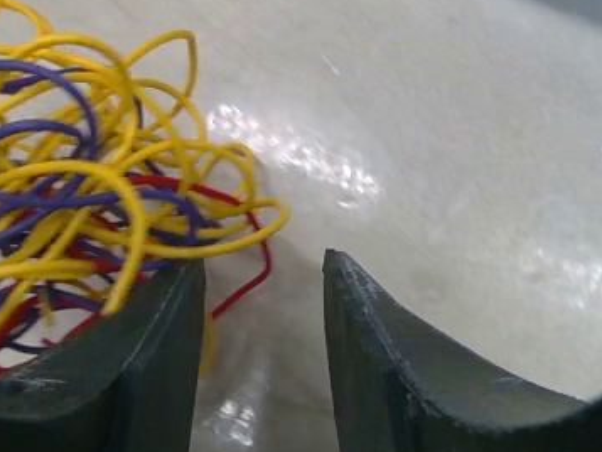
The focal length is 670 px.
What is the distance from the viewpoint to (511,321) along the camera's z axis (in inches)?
6.41

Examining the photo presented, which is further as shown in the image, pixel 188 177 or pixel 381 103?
pixel 381 103

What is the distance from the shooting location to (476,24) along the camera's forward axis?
0.179m

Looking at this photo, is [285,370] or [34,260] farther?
[285,370]

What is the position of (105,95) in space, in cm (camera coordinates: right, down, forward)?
(-4.2, -2.8, 13.9)

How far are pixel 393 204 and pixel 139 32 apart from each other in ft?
0.318

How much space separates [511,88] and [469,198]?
0.031 metres

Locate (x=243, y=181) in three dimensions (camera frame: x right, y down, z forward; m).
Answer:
(-0.016, -0.012, 0.183)

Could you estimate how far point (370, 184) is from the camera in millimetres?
177

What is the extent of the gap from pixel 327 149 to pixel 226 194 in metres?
0.031

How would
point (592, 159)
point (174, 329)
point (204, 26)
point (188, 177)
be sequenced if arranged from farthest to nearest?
point (204, 26)
point (592, 159)
point (188, 177)
point (174, 329)

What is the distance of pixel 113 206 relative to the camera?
129mm

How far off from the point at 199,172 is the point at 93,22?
0.067 meters

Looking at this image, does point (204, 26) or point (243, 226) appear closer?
point (243, 226)

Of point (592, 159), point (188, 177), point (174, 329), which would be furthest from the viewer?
point (592, 159)

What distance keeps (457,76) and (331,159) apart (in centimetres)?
4.0

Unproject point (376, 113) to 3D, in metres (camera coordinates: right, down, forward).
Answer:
(0.020, -0.031, 0.180)

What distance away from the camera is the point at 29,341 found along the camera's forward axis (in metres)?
0.182

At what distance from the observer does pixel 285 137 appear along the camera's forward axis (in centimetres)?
18.5

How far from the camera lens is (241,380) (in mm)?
175

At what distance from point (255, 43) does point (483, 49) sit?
0.064 meters

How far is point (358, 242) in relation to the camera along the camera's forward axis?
17.5 centimetres

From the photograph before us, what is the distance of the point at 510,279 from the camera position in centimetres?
16.5
